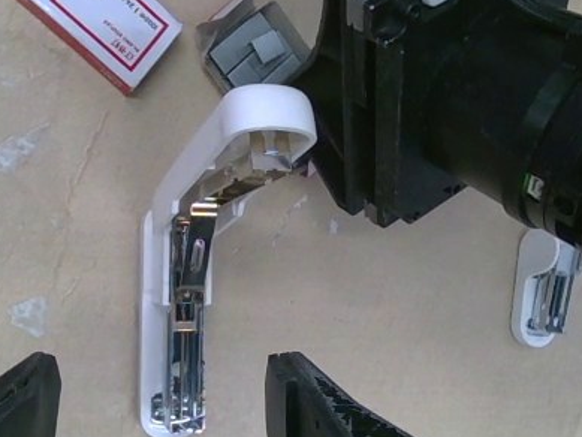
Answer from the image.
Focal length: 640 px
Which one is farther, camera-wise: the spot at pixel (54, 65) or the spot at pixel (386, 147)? spot at pixel (54, 65)
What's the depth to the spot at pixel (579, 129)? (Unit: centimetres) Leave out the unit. 17.5
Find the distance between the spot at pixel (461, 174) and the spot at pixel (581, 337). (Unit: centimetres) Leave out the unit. 24.2
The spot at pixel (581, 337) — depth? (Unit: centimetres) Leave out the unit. 40.0
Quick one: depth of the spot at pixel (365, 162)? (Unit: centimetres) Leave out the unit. 23.3
